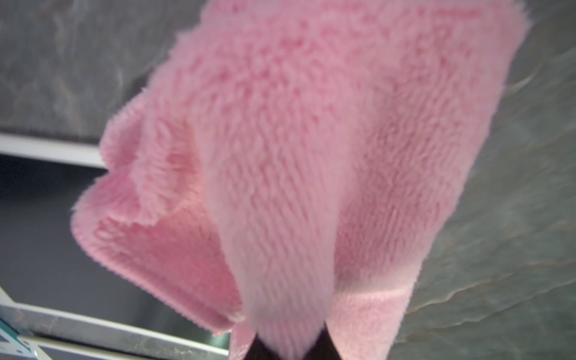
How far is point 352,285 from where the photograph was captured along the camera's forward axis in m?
0.084

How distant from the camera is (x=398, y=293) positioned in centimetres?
8.4

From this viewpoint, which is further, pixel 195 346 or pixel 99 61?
pixel 195 346

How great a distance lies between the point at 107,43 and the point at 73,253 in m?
0.120

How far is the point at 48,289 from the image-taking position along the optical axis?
0.500ft

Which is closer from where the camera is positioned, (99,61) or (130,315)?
(99,61)

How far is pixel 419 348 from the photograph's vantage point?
123 millimetres

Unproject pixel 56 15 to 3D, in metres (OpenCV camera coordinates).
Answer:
(-0.082, -0.053, 0.071)

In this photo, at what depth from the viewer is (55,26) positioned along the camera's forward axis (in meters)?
0.073

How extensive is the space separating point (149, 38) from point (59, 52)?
4.0 centimetres

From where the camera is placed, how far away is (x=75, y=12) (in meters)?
0.070

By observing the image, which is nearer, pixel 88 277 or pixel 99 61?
pixel 99 61

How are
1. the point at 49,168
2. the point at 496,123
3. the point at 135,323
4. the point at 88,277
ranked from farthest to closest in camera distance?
the point at 135,323 → the point at 88,277 → the point at 49,168 → the point at 496,123

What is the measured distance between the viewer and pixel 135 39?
7.1 centimetres

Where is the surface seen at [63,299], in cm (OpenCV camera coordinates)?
(-17.4, 8.9, 15.6)

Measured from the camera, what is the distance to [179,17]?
0.066 meters

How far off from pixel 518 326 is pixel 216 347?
0.188 m

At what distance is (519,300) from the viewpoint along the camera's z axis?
9.6 centimetres

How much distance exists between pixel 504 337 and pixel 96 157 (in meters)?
0.223

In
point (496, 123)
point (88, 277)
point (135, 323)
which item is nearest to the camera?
point (496, 123)

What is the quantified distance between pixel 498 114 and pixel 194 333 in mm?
206

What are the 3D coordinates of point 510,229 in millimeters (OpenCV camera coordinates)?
(90, 20, 82)

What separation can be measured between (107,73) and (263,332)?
106 mm
